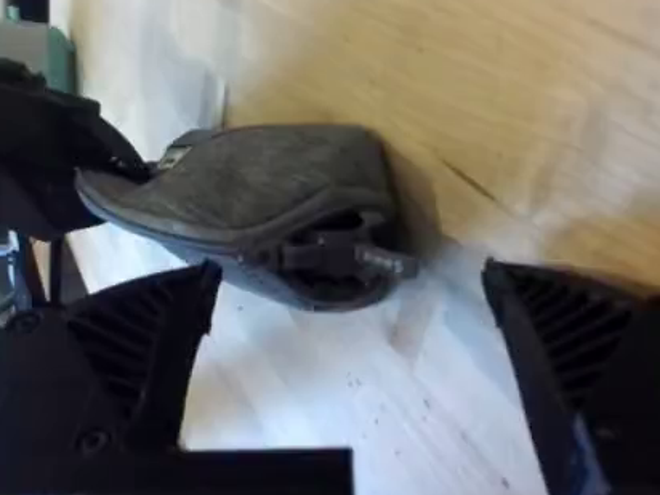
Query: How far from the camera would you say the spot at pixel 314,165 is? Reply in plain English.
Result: The z-distance from the camera to the spot at pixel 314,165 is 0.241 metres.
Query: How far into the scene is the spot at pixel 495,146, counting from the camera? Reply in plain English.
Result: The camera is separated from the spot at pixel 495,146 by 0.212 metres.
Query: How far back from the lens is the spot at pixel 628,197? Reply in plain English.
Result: The depth of the spot at pixel 628,197 is 0.173 metres.
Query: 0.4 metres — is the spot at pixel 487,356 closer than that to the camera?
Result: Yes
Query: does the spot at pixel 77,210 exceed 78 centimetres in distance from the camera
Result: No
